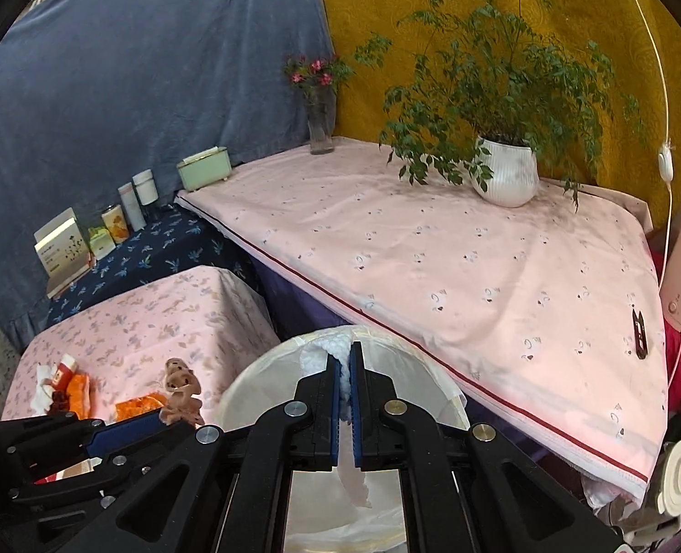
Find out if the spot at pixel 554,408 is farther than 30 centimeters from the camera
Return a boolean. false
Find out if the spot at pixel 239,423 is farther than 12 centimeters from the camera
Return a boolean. true
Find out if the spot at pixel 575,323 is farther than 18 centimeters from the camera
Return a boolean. true
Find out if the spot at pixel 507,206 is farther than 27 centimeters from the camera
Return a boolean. true
